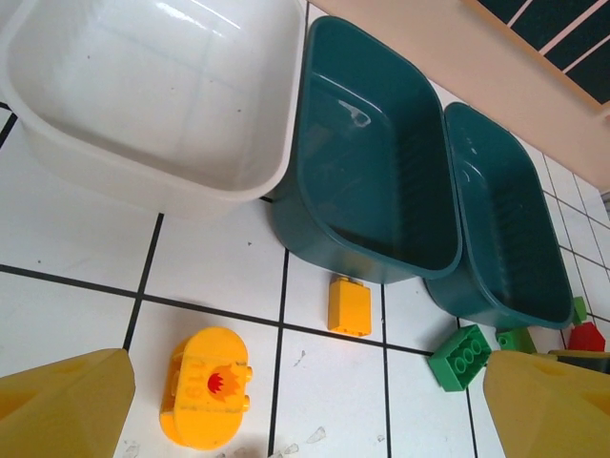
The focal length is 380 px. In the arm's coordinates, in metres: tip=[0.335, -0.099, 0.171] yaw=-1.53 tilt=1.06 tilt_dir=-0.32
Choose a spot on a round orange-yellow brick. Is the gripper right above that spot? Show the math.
Round orange-yellow brick: pixel (204, 387)
Spot straight below the gripper: (161, 403)
Error right in the picture ≈ 0.017 m
Error up in the picture ≈ 0.007 m
Picture right, in the arm's axes = (cos(yaw), sin(yaw)) = (cos(-1.53), sin(-1.53)) = (0.041, -0.999)
Picture up, in the arm's axes = (-sin(yaw), cos(yaw)) = (0.999, 0.041)
Move = error right × picture right + error up × picture up = 0.017 × (0.041, -0.999) + 0.007 × (0.999, 0.041) = (0.008, -0.017) m
Goal = tip + move = (0.335, -0.099) + (0.008, -0.017) = (0.343, -0.116) m
Length of the move = √(0.008² + (-0.017)²) = 0.019 m
Lined up (within 0.02 m)? 0.019 < 0.02, so yes
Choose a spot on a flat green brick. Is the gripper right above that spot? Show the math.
Flat green brick: pixel (459, 358)
Spot straight below the gripper: (161, 403)
Error right in the picture ≈ 0.245 m
Error up in the picture ≈ 0.043 m
Picture right, in the arm's axes = (cos(yaw), sin(yaw)) = (cos(-1.53), sin(-1.53)) = (0.041, -0.999)
Picture up, in the arm's axes = (-sin(yaw), cos(yaw)) = (0.999, 0.041)
Move = error right × picture right + error up × picture up = 0.245 × (0.041, -0.999) + 0.043 × (0.999, 0.041) = (0.053, -0.243) m
Goal = tip + move = (0.335, -0.099) + (0.053, -0.243) = (0.388, -0.342) m
Length of the move = √(0.053² + (-0.243)²) = 0.249 m
Lined up (within 0.02 m)? 0.249 ≥ 0.02, so no
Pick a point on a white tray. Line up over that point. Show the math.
White tray: pixel (142, 177)
Spot straight below the gripper: (161, 403)
Error right in the picture ≈ -0.040 m
Error up in the picture ≈ 0.106 m
Picture right, in the arm's axes = (cos(yaw), sin(yaw)) = (cos(-1.53), sin(-1.53)) = (0.041, -0.999)
Picture up, in the arm's axes = (-sin(yaw), cos(yaw)) = (0.999, 0.041)
Move = error right × picture right + error up × picture up = -0.040 × (0.041, -0.999) + 0.106 × (0.999, 0.041) = (0.104, 0.044) m
Goal = tip + move = (0.335, -0.099) + (0.104, 0.044) = (0.439, -0.055) m
Length of the move = √(0.104² + 0.044²) = 0.113 m
Lined up to begin with (within 0.02 m)? 0.113 ≥ 0.02, so no
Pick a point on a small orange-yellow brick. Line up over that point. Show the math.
Small orange-yellow brick: pixel (348, 305)
Spot straight below the gripper: (161, 403)
Error right in the picture ≈ 0.129 m
Error up in the picture ≈ 0.074 m
Picture right, in the arm's axes = (cos(yaw), sin(yaw)) = (cos(-1.53), sin(-1.53)) = (0.041, -0.999)
Picture up, in the arm's axes = (-sin(yaw), cos(yaw)) = (0.999, 0.041)
Move = error right × picture right + error up × picture up = 0.129 × (0.041, -0.999) + 0.074 × (0.999, 0.041) = (0.079, -0.126) m
Goal = tip + move = (0.335, -0.099) + (0.079, -0.126) = (0.414, -0.225) m
Length of the move = √(0.079² + (-0.126)²) = 0.149 m
Lined up to begin with (within 0.02 m)? 0.149 ≥ 0.02, so no
